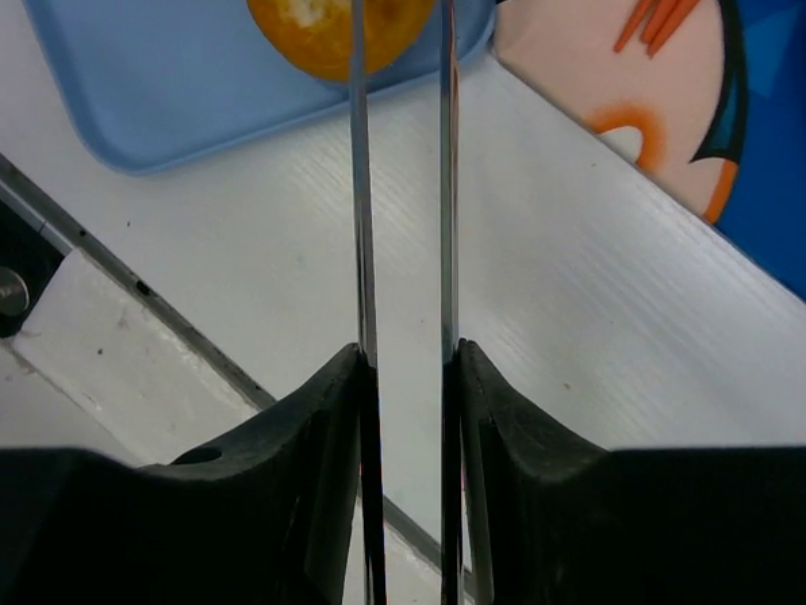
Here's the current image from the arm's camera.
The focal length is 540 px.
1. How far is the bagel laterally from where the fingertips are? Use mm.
Left 45mm
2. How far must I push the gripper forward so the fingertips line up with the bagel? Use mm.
132mm
